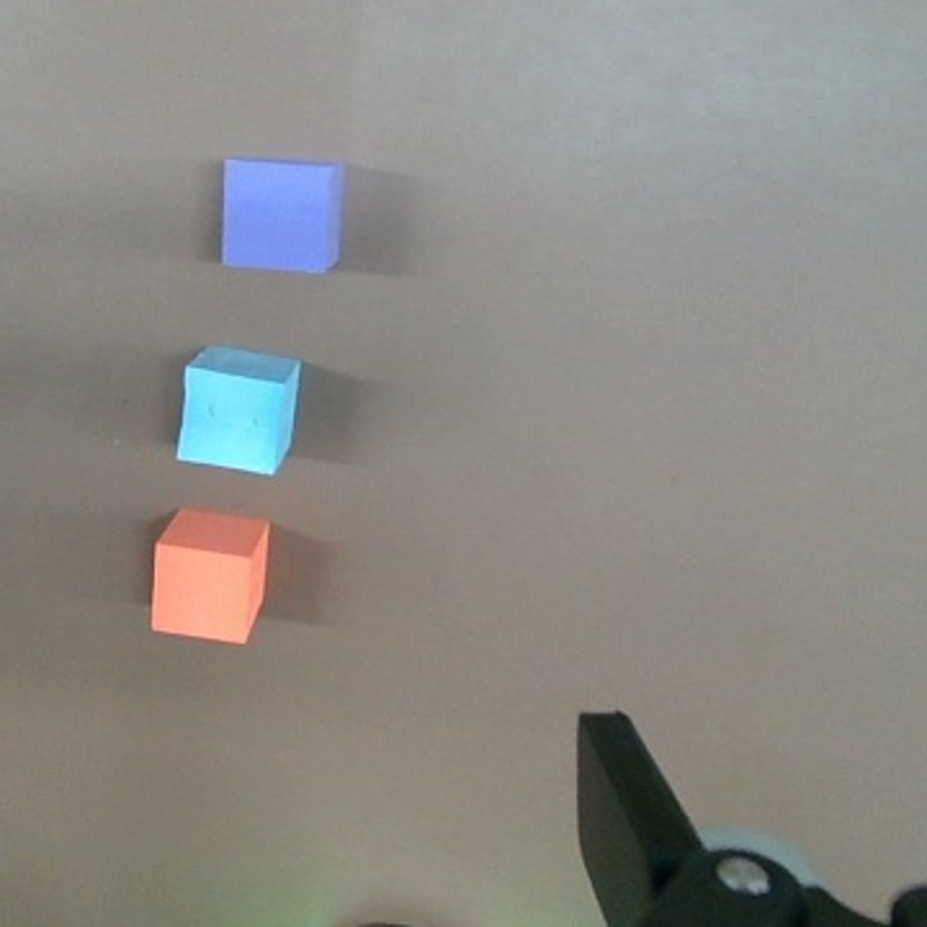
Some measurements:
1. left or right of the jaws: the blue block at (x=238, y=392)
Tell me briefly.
Left!
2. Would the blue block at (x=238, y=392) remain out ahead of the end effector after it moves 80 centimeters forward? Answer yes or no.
No
